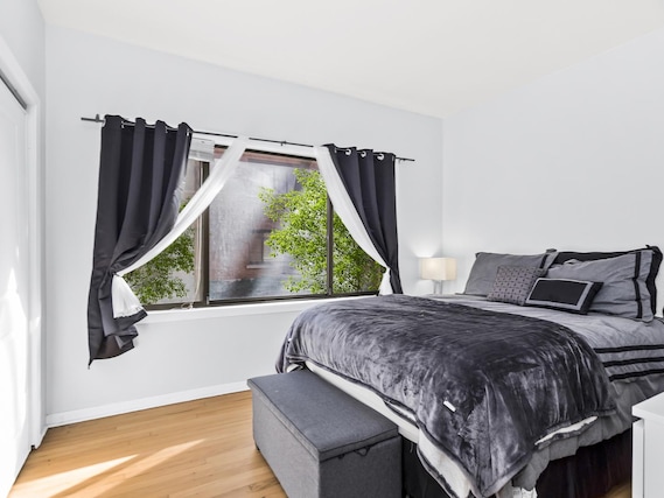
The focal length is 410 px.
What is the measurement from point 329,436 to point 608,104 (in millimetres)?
3177

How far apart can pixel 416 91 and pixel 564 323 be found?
2.61 meters

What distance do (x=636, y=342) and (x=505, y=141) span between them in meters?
2.37

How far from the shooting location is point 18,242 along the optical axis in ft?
7.12

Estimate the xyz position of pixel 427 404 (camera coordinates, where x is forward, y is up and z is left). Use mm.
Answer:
(1541, -591, -365)

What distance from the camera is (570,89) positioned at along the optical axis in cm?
333

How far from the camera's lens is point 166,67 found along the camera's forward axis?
3113 mm

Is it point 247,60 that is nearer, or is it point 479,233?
point 247,60

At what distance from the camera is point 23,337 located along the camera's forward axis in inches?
88.4

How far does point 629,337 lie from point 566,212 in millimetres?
1566

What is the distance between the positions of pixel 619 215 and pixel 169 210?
10.9 feet

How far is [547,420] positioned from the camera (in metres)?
1.56

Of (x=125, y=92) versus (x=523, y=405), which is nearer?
(x=523, y=405)

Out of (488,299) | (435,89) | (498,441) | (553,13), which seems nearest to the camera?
(498,441)

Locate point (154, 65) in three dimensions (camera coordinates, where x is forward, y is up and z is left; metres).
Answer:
(3.07, 1.38, 1.33)

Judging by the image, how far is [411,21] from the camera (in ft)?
8.81

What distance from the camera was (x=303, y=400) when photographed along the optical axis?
2007mm

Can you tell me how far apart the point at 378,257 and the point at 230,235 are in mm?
1433

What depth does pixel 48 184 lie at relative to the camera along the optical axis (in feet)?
8.98

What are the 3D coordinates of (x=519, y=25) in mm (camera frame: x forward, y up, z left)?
(2710, 1503, -1261)

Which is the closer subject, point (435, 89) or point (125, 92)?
point (125, 92)

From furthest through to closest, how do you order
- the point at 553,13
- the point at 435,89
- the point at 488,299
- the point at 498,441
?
the point at 435,89, the point at 488,299, the point at 553,13, the point at 498,441

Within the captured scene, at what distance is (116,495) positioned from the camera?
1961 mm
